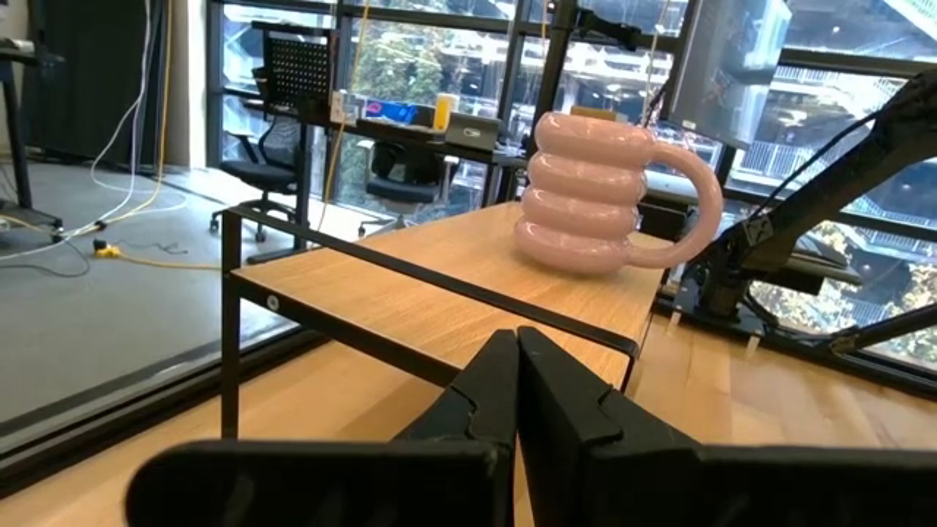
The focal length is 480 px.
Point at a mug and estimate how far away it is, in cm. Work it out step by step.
Pixel: (587, 189)
Opposite edges: (530, 182), (717, 223)
Size in the image = sqrt((717 - 530)**2 + (223 - 182)**2) = 191 px
True size ~ 12.4 cm
Depth = focal length * true size / size in the image = 480 * 12.4 / 191 = 31.2 cm
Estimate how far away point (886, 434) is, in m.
0.50
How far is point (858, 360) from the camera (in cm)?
64.8
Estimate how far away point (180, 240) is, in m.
2.39
